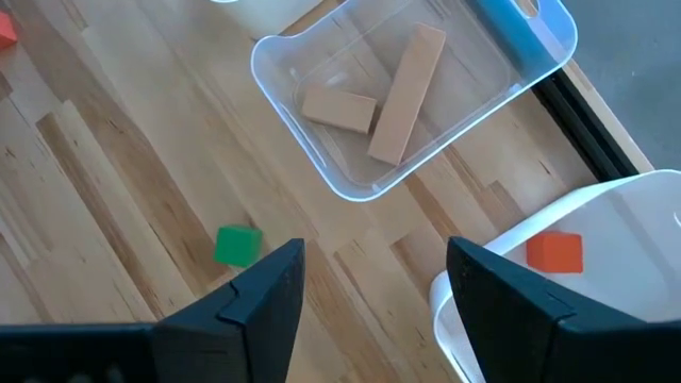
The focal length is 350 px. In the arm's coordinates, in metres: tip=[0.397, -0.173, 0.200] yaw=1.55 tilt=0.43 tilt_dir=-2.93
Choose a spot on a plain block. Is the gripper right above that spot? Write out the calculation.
Plain block: pixel (419, 59)
Going straight down, the gripper lands at: (381, 226)
Gap right in the picture ~ 0.033 m
Gap up in the picture ~ 0.144 m
Picture right, in the arm's axes = (cos(yaw), sin(yaw)) = (cos(1.55), sin(1.55)) = (0.021, 1.000)
Picture up, in the arm's axes = (-sin(yaw), cos(yaw)) = (-1.000, 0.021)
Move = gap right * picture right + gap up * picture up = 0.033 * (0.021, 1.000) + 0.144 * (-1.000, 0.021) = (-0.143, 0.036) m
Goal = tip + move = (0.397, -0.173) + (-0.143, 0.036) = (0.254, -0.137) m
Length of the move = sqrt((-0.143)**2 + 0.036**2) = 0.147 m
Lined up (within 0.02 m)? 0.147 >= 0.02, so no
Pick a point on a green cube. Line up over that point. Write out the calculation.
Green cube: pixel (239, 238)
Going straight down, the gripper lands at: (381, 226)
Gap right in the picture ~ -0.120 m
Gap up in the picture ~ -0.010 m
Picture right, in the arm's axes = (cos(yaw), sin(yaw)) = (cos(1.55), sin(1.55)) = (0.021, 1.000)
Picture up, in the arm's axes = (-sin(yaw), cos(yaw)) = (-1.000, 0.021)
Move = gap right * picture right + gap up * picture up = -0.120 * (0.021, 1.000) + (-0.010) * (-1.000, 0.021) = (0.007, -0.120) m
Goal = tip + move = (0.397, -0.173) + (0.007, -0.120) = (0.404, -0.293) m
Length of the move = sqrt(0.007**2 + (-0.120)**2) = 0.120 m
Lined up already (within 0.02 m)? 0.120 >= 0.02, so no
